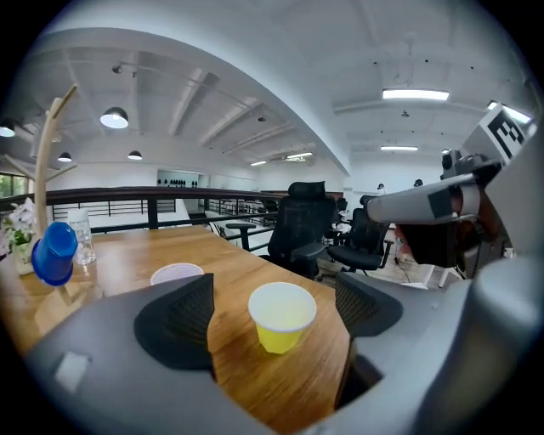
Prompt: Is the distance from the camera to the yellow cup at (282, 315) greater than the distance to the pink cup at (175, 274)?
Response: Nope.

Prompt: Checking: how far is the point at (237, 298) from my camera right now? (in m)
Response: 0.210 meters.

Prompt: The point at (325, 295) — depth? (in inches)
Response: 9.0 inches.

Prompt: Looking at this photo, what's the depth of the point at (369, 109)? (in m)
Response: 2.166 meters.

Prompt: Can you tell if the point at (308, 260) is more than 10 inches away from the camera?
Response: Yep.

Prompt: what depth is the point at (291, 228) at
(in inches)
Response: 40.2 inches.

